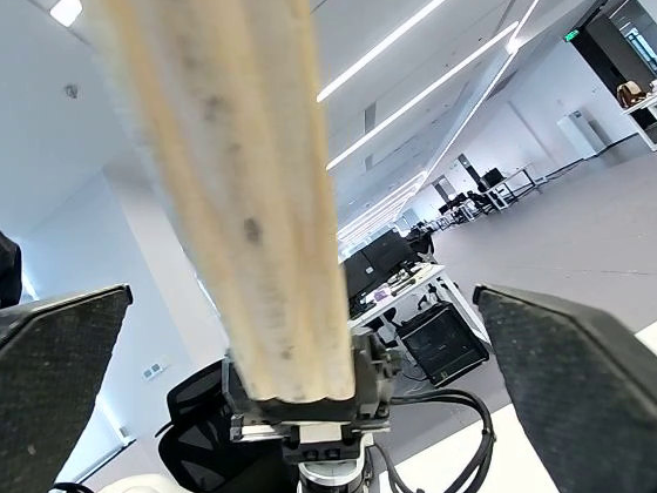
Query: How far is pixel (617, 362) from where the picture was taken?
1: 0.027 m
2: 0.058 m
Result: 2
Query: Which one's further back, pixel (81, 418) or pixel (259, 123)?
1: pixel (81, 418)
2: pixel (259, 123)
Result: 2
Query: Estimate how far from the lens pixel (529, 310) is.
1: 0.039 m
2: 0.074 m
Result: 2
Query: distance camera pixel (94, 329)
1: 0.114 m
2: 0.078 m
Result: 2
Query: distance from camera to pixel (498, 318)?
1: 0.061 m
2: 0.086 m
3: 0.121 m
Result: 2
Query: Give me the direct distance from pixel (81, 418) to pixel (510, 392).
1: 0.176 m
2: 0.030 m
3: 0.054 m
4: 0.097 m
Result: 4
